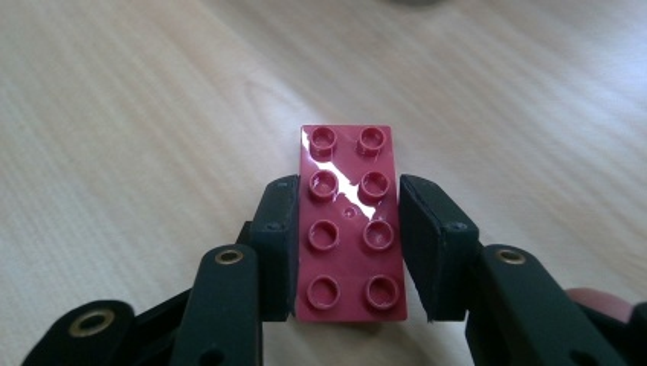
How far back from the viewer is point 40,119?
132mm

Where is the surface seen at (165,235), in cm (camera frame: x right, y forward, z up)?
(-5.5, 11.5, -1.9)

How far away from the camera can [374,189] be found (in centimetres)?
9.8

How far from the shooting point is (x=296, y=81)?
139mm

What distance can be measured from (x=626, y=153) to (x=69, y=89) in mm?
225

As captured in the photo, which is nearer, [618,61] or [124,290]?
[124,290]

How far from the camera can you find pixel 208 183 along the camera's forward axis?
12.2cm

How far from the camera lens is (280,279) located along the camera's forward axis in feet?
0.236

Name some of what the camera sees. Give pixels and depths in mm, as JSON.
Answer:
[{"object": "dark red studded brick", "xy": [351, 221], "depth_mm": 94}]

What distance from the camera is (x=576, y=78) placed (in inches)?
5.53

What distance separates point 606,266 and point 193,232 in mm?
142

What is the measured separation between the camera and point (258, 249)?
0.071m

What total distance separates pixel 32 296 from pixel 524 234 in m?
0.167

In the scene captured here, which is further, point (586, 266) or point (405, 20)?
point (405, 20)

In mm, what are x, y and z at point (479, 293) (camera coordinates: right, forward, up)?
(32, 66, -22)

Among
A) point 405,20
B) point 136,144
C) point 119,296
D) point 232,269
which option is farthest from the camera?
point 405,20

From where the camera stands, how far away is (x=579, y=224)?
0.117 m

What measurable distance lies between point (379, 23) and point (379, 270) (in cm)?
11.5
